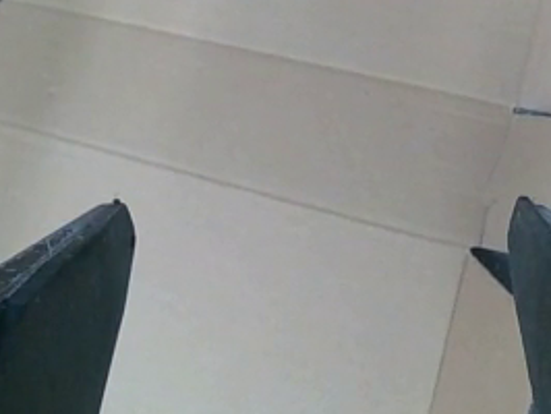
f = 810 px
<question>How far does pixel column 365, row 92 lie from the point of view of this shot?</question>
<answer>34.1 cm</answer>
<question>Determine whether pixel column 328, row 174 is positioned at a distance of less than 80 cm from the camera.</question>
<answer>Yes</answer>
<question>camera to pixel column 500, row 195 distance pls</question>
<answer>32.3 cm</answer>
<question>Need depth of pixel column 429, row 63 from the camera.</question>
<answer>33.0 cm</answer>
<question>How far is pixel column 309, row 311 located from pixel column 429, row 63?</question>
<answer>11.8 cm</answer>
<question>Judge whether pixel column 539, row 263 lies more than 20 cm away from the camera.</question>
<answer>No</answer>
